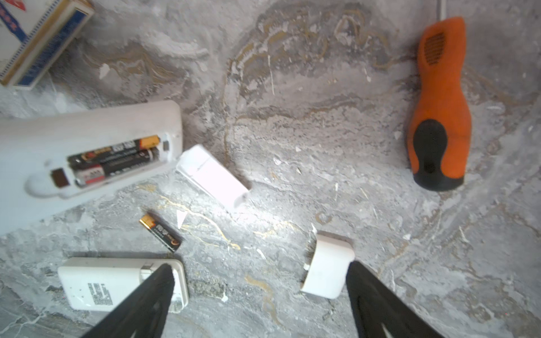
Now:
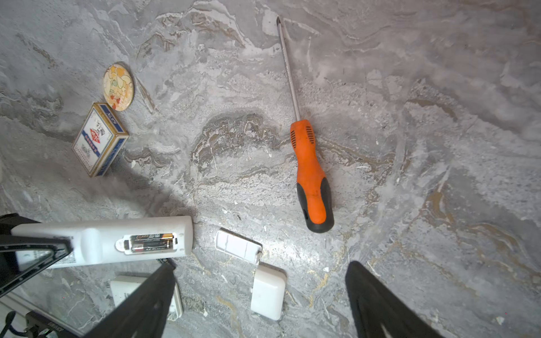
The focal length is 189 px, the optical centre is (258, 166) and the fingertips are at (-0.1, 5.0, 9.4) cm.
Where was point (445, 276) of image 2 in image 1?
[536, 239]
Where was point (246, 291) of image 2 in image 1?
[292, 267]
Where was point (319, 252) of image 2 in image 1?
[404, 216]
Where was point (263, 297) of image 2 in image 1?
[325, 272]
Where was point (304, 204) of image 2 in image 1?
[430, 150]
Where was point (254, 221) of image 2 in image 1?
[323, 177]
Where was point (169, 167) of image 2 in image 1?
[182, 83]
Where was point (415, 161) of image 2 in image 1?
out of view
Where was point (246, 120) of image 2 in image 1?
[342, 14]
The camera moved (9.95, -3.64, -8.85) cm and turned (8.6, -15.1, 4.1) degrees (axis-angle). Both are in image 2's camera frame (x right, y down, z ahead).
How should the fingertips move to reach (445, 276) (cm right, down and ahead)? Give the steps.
Same point in image 1: (536, 239)
Lens distortion: small
Corrected for the turn = (536, 239) rotated by (-8.6, 15.1, -4.1) degrees = (876, 307)
Shift in x = 876 − 445 = 431 px
Pixels from centre = 876 − 258 = 618 px
Depth = (focal length × move right − pixels from centre × move ahead) / shift = (189 × 9.95 − 618 × (-8.85)) / 431 = (1880.55 − (-5469.3)) / 431 = 7349.85 / 431 = 17.1 cm
Right of the camera ≈ 17.0 cm
Down from the camera ≈ 9.4 cm
From the fingertips = (right, down, depth) − fingertips = (17.0, 9.4, 17.1) − (-0.1, 5.0, 9.4) = (17.1, 4.4, 7.7) cm
Would the fingertips close on that exact spot? no
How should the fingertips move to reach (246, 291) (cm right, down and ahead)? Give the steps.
Same point in image 1: (292, 267)
Lens distortion: small
Corrected for the turn = (292, 267) rotated by (-8.6, 15.1, -4.1) degrees = (365, 315)
Shift in x = 365 − 246 = 119 px
Pixels from centre = 365 − 258 = 107 px
Depth = (focal length × move right − pixels from centre × move ahead) / shift = (189 × 9.95 − 107 × (-8.85)) / 119 = (1880.55 − (-946.95)) / 119 = 2827.5 / 119 = 23.8 cm
Right of the camera ≈ -1.4 cm
Down from the camera ≈ 14.8 cm
From the fingertips = (right, down, depth) − fingertips = (-1.4, 14.8, 23.8) − (-0.1, 5.0, 9.4) = (-1.3, 9.8, 14.4) cm
Would the fingertips close on that exact spot? no
